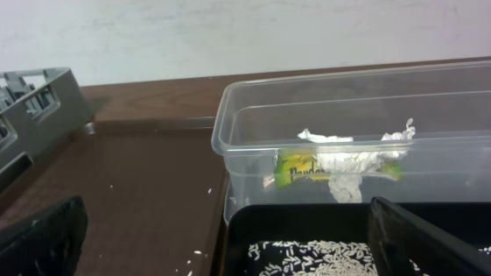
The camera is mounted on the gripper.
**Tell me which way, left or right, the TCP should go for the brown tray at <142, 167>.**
left

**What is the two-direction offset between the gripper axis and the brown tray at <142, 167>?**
112 mm left / 154 mm down

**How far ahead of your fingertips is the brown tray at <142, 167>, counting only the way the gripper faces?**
approximately 253 mm

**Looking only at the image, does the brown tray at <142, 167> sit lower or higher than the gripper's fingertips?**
higher

